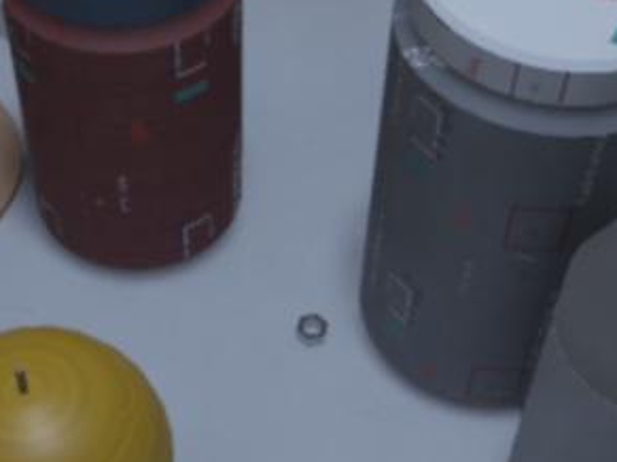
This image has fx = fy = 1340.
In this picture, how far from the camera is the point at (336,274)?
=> 46.1 cm
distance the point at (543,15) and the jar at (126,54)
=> 11.9 cm
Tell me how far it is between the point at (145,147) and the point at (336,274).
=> 9.0 cm
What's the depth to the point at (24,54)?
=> 39.4 cm
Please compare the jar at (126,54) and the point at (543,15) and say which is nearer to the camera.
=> the point at (543,15)
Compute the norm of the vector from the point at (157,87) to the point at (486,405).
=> 14.6 cm
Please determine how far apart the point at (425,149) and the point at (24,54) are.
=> 12.5 cm
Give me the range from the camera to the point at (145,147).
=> 40.7 cm
